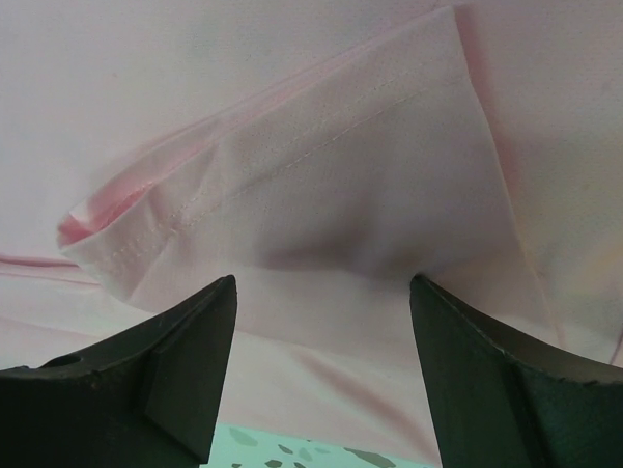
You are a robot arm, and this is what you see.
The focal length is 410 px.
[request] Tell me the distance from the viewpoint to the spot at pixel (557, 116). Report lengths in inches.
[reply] 4.2 in
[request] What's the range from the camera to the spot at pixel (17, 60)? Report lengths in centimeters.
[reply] 14.4 cm
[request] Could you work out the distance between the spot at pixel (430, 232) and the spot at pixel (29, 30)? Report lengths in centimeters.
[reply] 14.8 cm
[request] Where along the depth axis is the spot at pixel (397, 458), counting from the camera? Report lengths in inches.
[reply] 8.5 in
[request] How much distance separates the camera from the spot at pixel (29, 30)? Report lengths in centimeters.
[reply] 13.6 cm
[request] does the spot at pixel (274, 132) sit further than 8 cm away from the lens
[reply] yes
